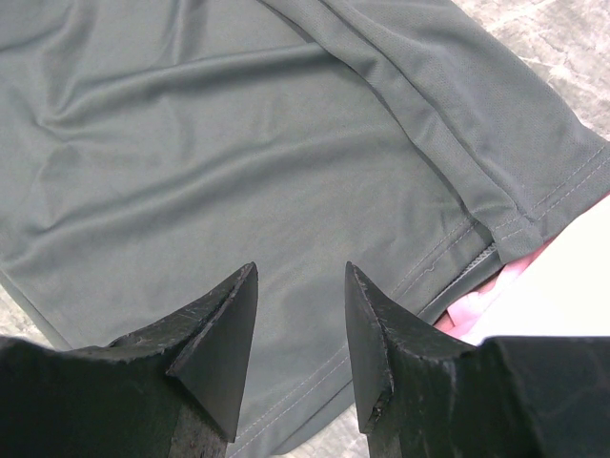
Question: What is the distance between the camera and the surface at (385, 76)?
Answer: around 23 centimetres

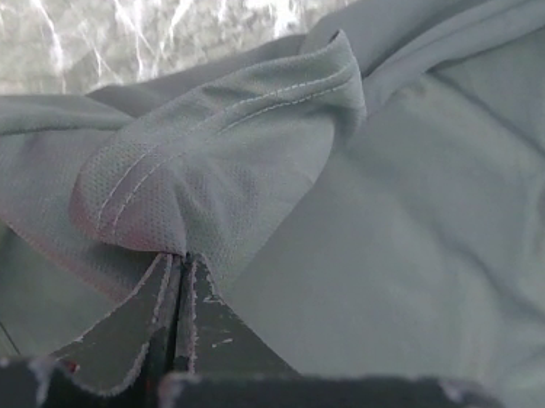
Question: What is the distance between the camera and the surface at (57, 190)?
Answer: around 20 centimetres

